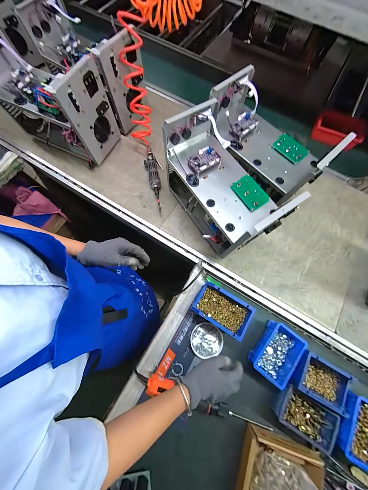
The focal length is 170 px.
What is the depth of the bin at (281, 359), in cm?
49.7
